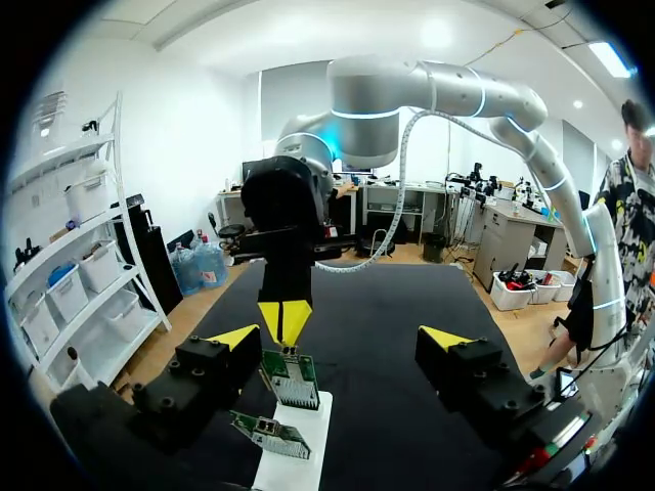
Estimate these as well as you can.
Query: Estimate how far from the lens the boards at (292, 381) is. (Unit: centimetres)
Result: The camera is 20.9 centimetres from the boards at (292, 381).
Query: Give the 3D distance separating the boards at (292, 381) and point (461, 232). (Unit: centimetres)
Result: Somewhere around 284.5 centimetres.
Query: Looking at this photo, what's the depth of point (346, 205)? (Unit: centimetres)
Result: 252.1 centimetres from the camera.
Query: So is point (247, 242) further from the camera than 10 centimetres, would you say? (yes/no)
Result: yes
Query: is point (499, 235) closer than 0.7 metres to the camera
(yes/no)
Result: no
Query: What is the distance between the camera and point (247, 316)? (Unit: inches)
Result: I'd say 17.5 inches.
